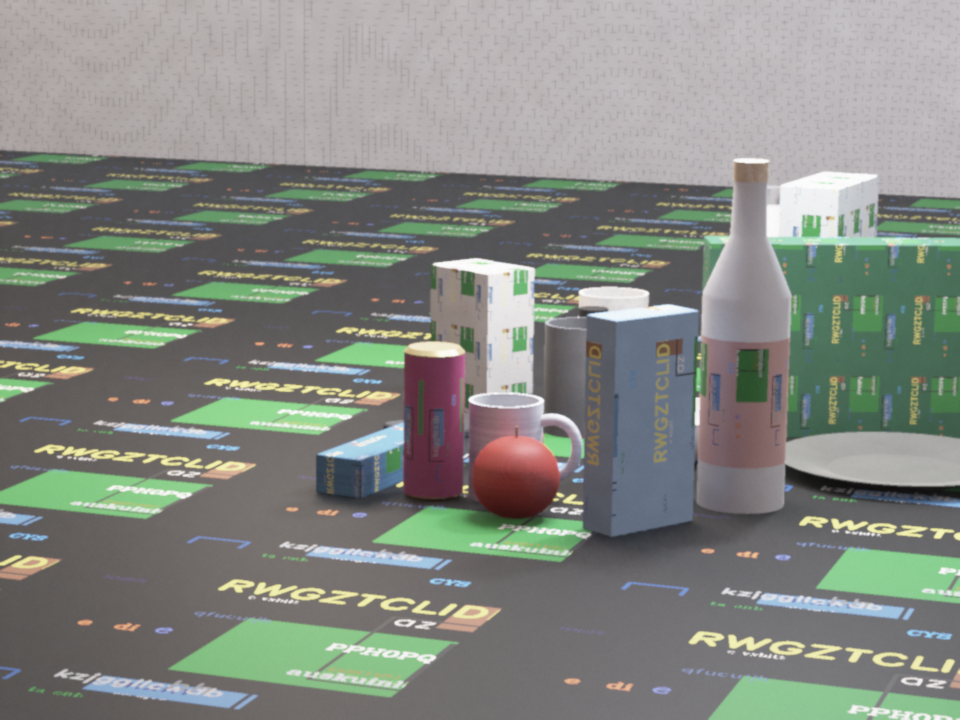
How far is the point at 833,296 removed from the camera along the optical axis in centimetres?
238.4

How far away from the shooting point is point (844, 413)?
2406mm

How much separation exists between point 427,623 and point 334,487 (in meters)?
0.40

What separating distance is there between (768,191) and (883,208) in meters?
1.87

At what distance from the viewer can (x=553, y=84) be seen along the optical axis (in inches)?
186.96

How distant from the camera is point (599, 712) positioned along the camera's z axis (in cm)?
157.2

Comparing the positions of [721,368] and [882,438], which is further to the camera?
[882,438]

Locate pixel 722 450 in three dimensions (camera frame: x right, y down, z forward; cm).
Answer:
(20.9, 7.8, 209.8)

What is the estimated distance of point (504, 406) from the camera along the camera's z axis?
2.17 m

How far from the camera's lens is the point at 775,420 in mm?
2096

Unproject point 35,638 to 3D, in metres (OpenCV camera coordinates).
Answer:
(-0.313, 0.196, 1.715)

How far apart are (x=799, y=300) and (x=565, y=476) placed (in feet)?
1.25

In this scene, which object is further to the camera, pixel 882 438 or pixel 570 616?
pixel 882 438

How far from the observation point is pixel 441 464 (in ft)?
6.95

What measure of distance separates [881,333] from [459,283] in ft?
1.42

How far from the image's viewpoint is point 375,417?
2.48 metres

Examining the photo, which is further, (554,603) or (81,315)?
(81,315)
